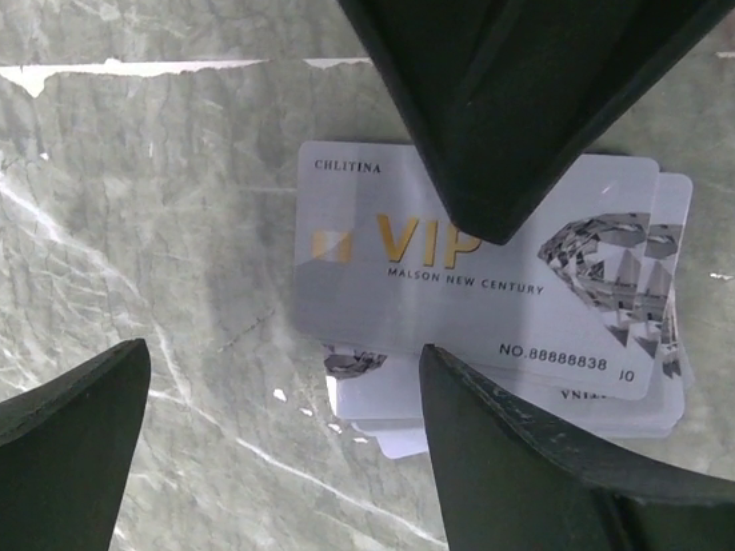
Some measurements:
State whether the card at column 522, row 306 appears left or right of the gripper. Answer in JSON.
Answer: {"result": "right"}
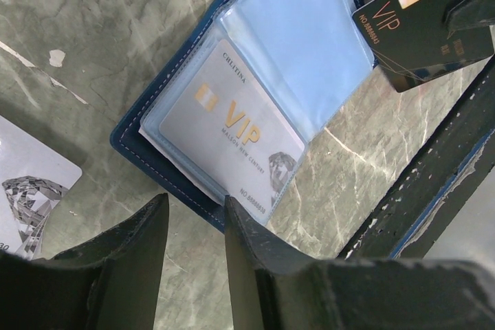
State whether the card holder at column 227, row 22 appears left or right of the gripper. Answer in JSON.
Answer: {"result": "right"}
